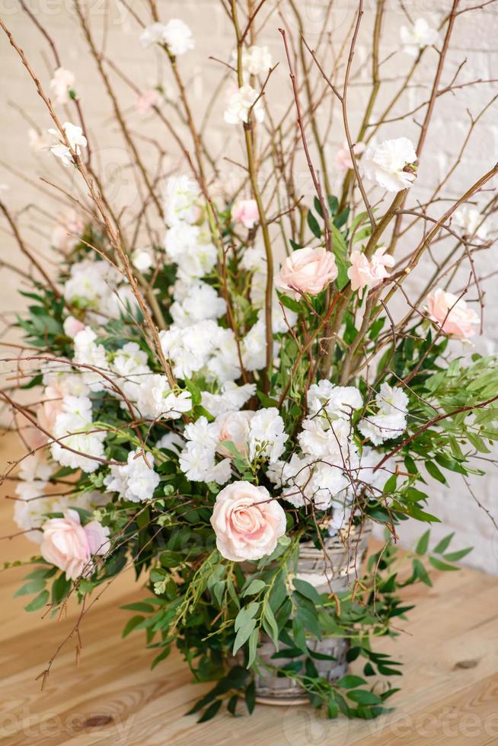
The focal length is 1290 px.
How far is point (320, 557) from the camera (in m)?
1.512
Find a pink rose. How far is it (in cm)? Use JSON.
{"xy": [247, 521], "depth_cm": 134.4}
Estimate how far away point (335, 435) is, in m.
1.369
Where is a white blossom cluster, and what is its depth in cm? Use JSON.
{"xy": [204, 301], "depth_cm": 160.4}
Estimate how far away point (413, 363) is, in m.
1.520
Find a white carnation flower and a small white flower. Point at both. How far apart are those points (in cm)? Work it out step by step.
White carnation flower: at (77, 435), depth ≈ 148.9 cm
Small white flower: at (386, 416), depth ≈ 140.5 cm
Gap across the image ≈ 34.9 cm
Depth gap = 148.9 − 140.5 = 8.4 cm
Straight-line distance = √(gap across the image² + depth gap²) = √(34.9² + 8.4²) = 35.9 cm
